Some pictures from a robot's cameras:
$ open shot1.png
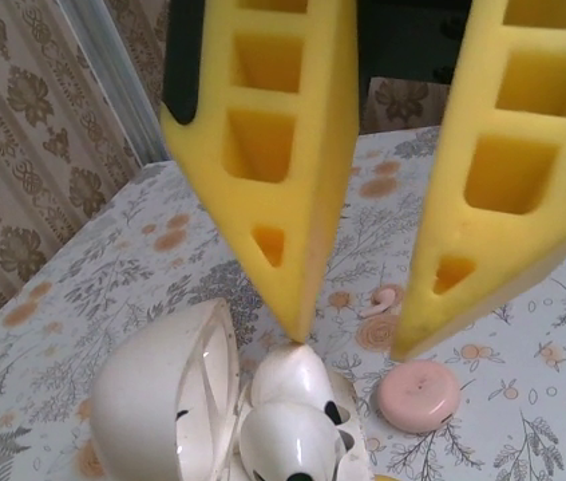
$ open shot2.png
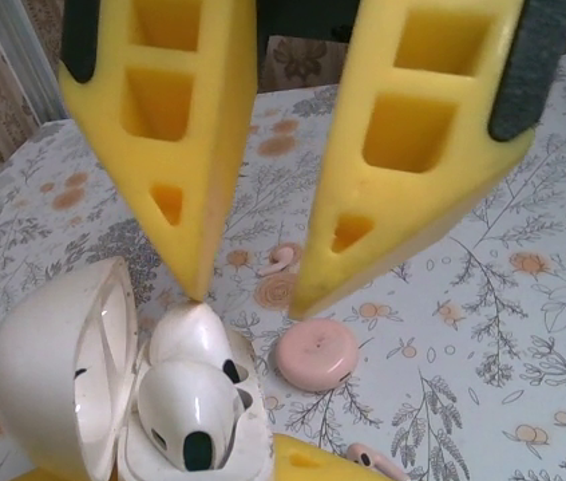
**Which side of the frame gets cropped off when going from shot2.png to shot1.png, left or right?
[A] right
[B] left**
A

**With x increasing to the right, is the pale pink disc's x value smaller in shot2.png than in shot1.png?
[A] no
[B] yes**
B

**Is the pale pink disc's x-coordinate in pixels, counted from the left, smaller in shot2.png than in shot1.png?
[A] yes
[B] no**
A

